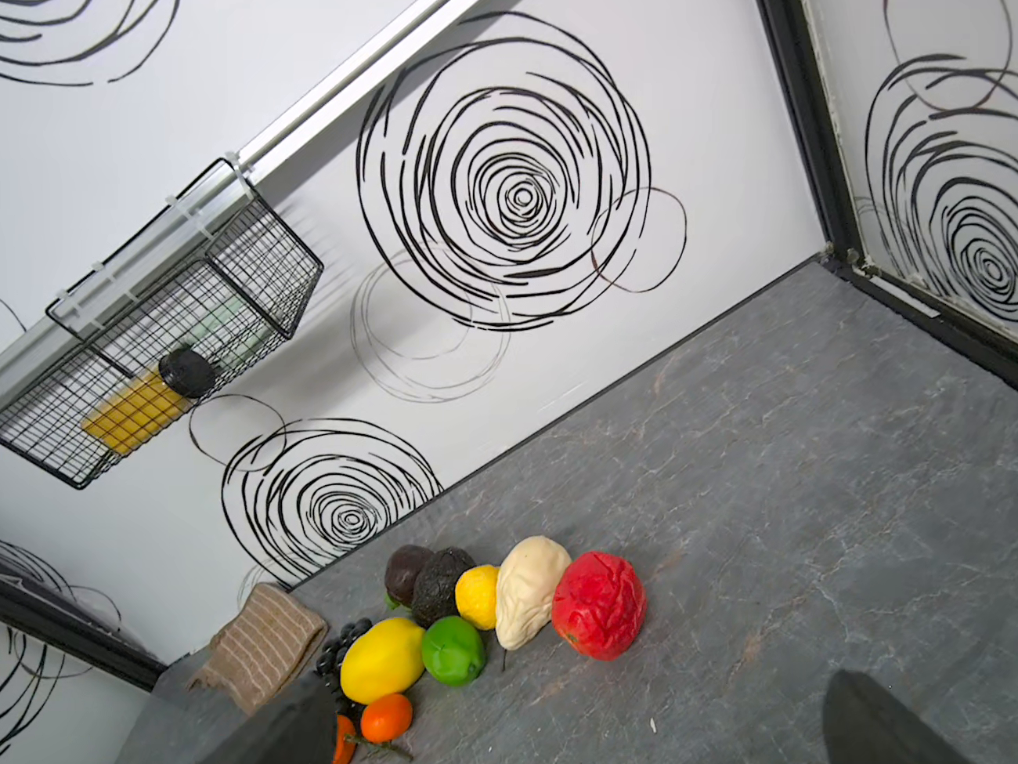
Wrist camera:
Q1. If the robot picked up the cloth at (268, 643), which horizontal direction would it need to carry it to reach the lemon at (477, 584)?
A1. right

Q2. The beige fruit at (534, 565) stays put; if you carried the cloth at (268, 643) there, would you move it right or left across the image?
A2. right

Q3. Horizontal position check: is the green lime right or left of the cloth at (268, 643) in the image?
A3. right

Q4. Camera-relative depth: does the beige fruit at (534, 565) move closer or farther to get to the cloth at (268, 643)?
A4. farther

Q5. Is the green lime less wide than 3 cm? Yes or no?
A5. no

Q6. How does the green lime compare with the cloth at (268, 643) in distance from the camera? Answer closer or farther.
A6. closer

